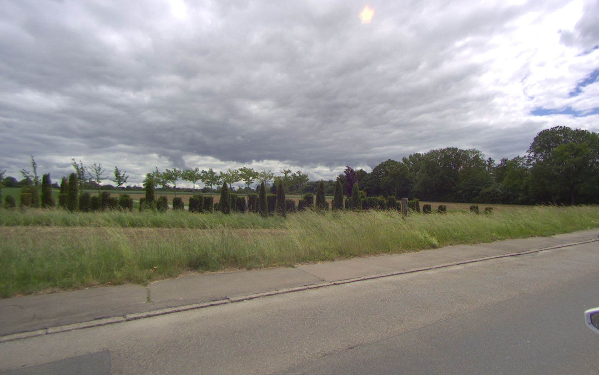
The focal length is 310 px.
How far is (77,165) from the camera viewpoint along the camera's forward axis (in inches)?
1066

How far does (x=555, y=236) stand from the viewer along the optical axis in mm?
11909

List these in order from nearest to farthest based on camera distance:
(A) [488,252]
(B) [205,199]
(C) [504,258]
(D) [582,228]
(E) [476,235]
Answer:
(C) [504,258]
(A) [488,252]
(E) [476,235]
(D) [582,228]
(B) [205,199]

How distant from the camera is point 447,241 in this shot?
9972 millimetres

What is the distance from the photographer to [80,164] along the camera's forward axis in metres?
27.2

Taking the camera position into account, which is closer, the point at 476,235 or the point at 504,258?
the point at 504,258

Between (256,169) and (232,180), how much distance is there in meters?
2.31

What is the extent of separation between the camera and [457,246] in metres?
9.42

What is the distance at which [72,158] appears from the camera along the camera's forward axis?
26.9 meters

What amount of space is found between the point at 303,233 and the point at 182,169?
21.5 meters

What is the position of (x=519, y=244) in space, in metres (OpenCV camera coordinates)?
(7.13, 1.70, 10.04)

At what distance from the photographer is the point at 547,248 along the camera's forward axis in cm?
938

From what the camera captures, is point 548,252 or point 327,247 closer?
point 327,247

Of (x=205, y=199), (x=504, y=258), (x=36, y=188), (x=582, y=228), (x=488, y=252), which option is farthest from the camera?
(x=36, y=188)

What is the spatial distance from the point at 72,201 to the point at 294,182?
54.6 ft

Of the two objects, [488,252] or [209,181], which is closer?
[488,252]

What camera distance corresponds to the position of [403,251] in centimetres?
864

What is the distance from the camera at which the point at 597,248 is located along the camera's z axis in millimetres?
9597

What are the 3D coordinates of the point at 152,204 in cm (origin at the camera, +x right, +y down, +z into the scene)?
(-945, 89, 1946)

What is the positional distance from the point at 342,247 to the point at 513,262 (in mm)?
4155

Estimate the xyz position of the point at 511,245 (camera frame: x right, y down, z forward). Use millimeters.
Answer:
(6628, 1699, 9715)

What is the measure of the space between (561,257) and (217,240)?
894 centimetres

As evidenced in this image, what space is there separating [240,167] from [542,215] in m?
21.4
